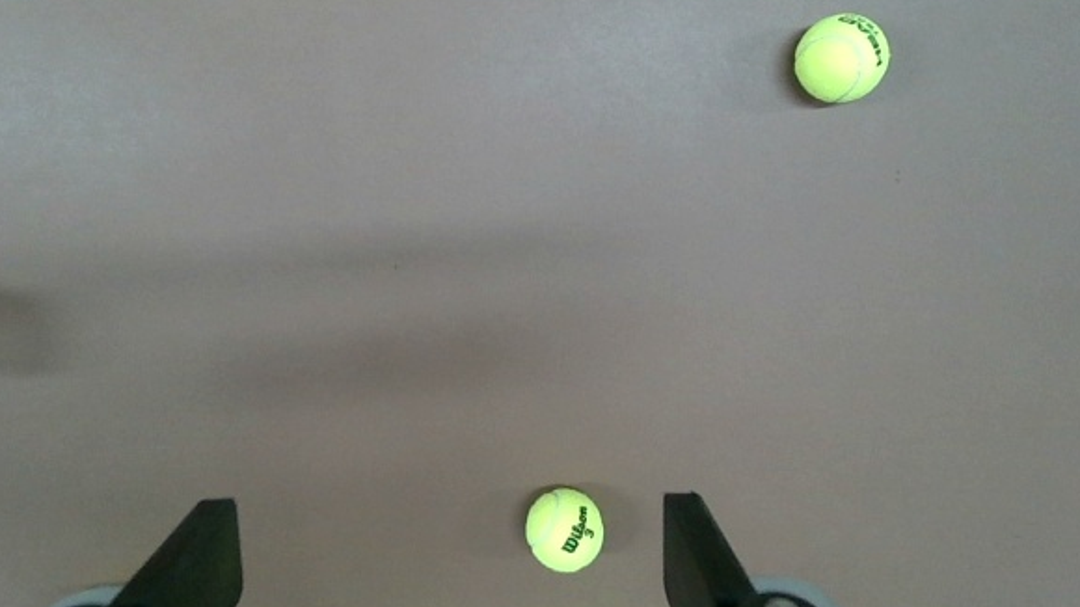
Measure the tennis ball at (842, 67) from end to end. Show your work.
Actual size: about 6.5 cm
Edge pixels: (842, 13), (842, 101)
Size in pixels = 101 - 13 = 88 px
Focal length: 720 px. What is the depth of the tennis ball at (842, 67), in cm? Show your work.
Distance = focal length * actual size / size in pixels = 720 * 6.5 / 88 = 53.2 cm
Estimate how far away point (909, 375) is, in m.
0.628
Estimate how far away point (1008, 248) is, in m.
0.605
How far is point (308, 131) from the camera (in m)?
0.631
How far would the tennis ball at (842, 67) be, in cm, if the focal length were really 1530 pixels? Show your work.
Distance = focal length * actual size / size in pixels = 1530 * 6.5 / 88 = 113.0 cm
